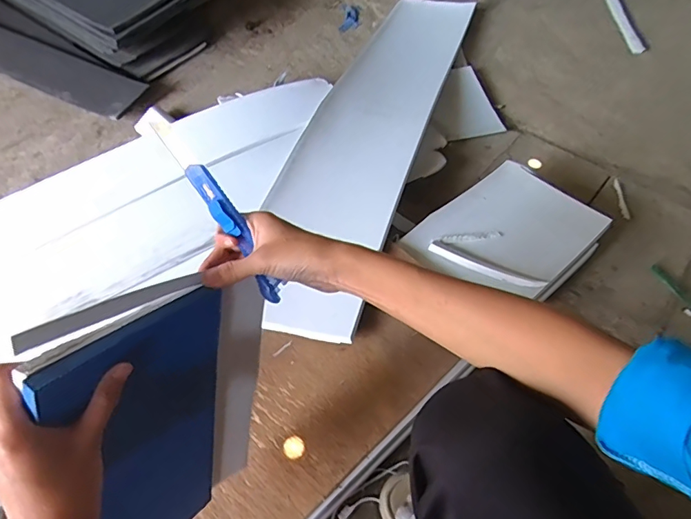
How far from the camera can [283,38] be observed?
4.178ft

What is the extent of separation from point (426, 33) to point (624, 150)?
56.2 cm

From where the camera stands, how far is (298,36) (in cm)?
127.9

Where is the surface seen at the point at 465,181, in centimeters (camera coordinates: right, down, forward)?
(24.4, -16.0, 96.2)

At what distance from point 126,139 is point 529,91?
96.6cm

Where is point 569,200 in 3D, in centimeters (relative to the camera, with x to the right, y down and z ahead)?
(38.9, -10.2, 81.7)

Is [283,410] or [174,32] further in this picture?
[174,32]

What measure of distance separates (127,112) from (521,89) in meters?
0.945

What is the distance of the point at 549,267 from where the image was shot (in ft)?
2.519

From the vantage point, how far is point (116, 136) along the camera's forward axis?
42.12 inches

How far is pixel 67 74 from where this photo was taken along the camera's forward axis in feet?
3.812

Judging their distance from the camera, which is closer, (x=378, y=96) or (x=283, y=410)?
(x=283, y=410)

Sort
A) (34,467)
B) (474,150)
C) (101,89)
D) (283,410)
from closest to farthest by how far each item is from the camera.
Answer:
(34,467), (283,410), (474,150), (101,89)

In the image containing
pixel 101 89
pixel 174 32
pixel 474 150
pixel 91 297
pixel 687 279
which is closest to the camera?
pixel 91 297

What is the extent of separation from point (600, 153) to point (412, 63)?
0.482 metres

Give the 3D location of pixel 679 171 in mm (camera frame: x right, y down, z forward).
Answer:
(711, -187, 1001)

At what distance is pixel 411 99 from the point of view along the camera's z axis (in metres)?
1.016

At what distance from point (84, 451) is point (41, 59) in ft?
4.143

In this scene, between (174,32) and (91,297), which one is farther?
(174,32)

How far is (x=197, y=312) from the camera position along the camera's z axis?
38.0cm

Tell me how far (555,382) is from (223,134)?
2.751 ft

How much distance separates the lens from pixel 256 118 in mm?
992

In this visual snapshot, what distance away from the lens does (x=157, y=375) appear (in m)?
0.371
